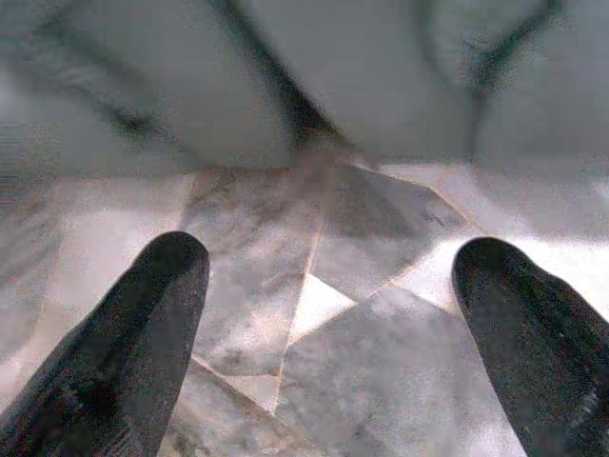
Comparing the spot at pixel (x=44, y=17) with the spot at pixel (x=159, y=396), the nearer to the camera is the spot at pixel (x=159, y=396).
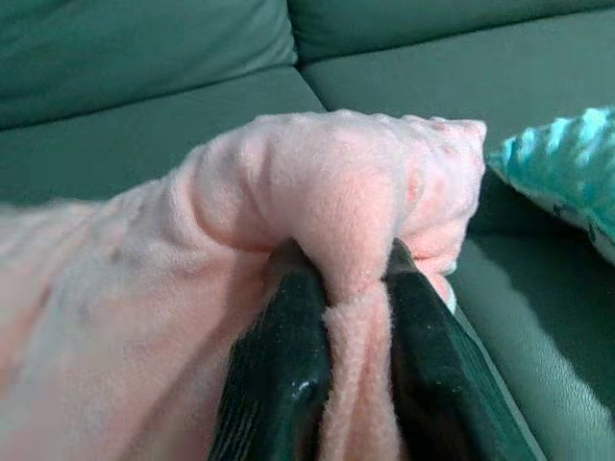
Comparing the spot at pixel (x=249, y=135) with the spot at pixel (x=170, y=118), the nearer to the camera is the spot at pixel (x=249, y=135).
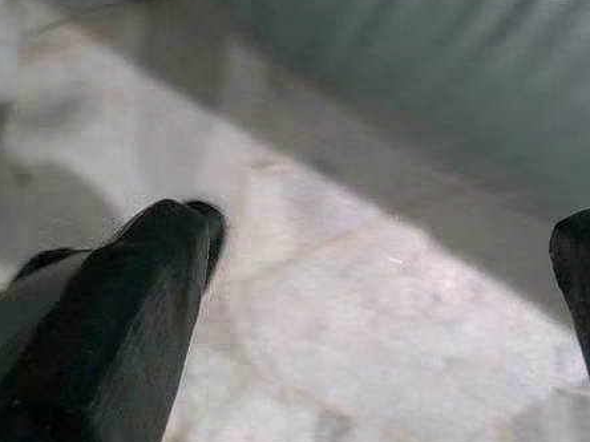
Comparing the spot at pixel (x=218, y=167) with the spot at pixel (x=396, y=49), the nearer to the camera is the spot at pixel (x=396, y=49).
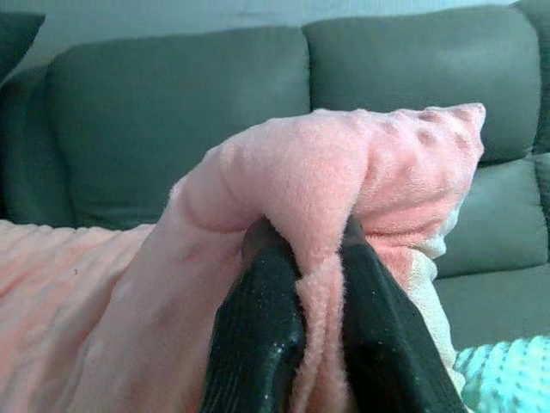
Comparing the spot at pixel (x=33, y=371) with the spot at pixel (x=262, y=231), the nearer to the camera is the spot at pixel (x=262, y=231).
